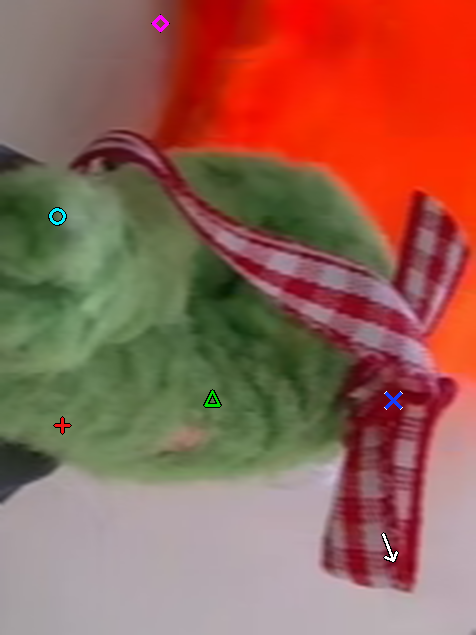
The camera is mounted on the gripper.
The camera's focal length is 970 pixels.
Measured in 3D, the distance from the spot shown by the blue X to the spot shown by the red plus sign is 3 centimetres.
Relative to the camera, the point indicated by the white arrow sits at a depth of 9 centimetres.
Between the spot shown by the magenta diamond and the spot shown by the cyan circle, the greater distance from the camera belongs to the spot shown by the magenta diamond.
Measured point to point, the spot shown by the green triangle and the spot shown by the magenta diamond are 12 centimetres apart.
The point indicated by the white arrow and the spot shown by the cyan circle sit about 5 centimetres from each other.
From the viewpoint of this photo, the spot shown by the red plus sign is 7 centimetres away.
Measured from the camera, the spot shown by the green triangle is 8 centimetres away.
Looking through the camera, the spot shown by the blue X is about 9 centimetres away.
